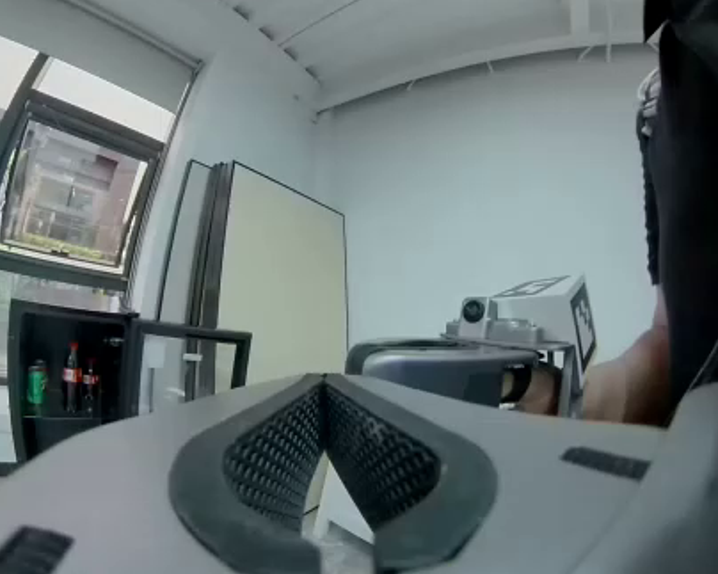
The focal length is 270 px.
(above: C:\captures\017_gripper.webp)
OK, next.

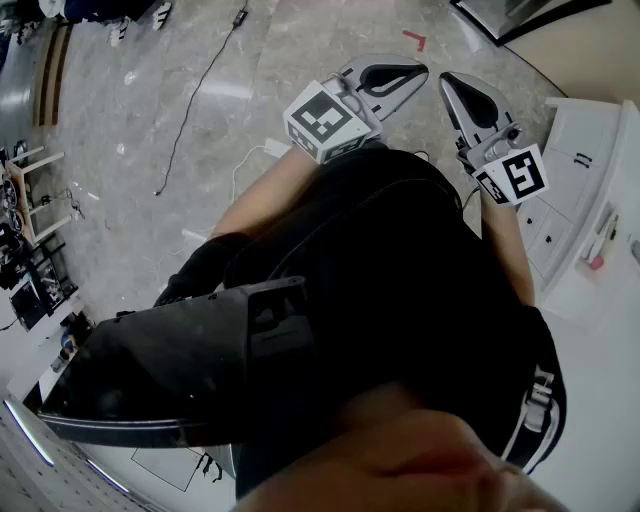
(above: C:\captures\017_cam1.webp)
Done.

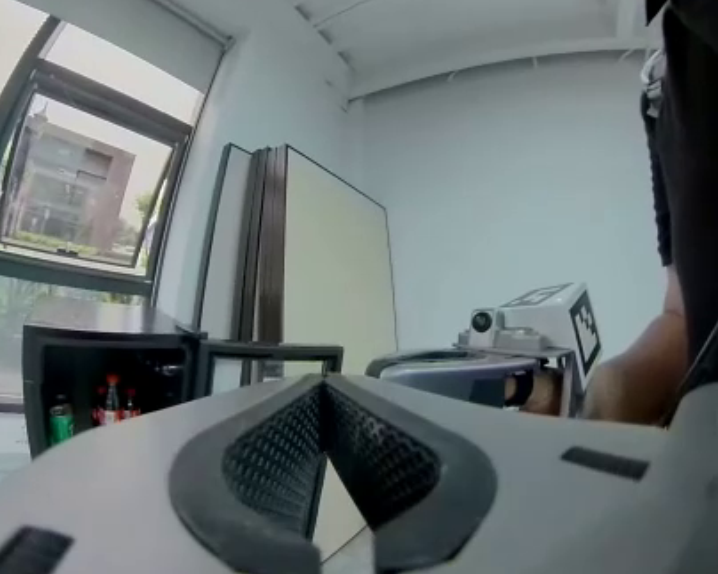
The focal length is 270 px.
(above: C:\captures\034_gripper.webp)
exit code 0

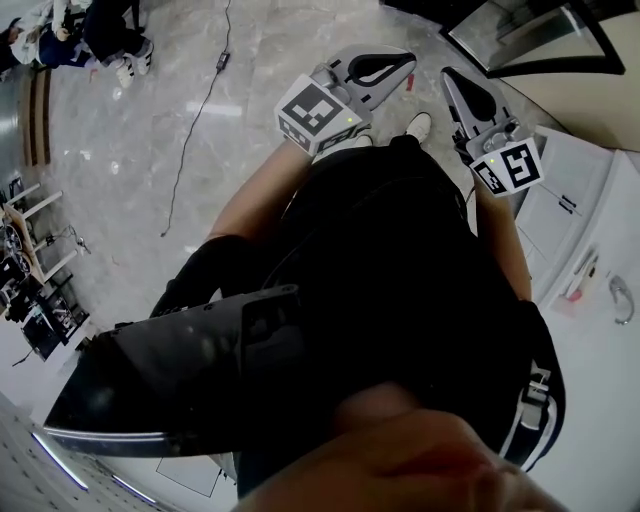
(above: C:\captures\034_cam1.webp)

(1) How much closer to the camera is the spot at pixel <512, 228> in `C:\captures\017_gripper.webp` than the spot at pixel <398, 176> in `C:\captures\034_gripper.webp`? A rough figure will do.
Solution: 39 cm
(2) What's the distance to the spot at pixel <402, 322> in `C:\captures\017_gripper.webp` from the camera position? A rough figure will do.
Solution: 155 cm
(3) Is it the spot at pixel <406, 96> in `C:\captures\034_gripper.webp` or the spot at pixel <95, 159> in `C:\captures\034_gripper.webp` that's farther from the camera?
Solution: the spot at pixel <406, 96> in `C:\captures\034_gripper.webp`
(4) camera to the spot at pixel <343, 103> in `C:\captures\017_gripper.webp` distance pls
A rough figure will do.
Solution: 191 cm
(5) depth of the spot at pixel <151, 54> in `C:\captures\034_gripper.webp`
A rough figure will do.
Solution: 78 cm
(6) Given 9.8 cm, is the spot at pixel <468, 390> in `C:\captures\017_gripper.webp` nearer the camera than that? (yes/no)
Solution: no
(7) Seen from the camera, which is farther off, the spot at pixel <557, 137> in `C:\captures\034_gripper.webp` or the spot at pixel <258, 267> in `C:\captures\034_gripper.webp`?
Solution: the spot at pixel <557, 137> in `C:\captures\034_gripper.webp`
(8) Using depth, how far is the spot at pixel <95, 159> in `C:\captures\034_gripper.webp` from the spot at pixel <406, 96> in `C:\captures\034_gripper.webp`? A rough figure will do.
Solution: 202 cm
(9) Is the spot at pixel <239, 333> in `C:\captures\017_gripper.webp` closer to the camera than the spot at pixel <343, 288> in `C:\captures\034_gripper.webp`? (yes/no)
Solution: yes
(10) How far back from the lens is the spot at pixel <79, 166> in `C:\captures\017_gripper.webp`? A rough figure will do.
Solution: 93 cm
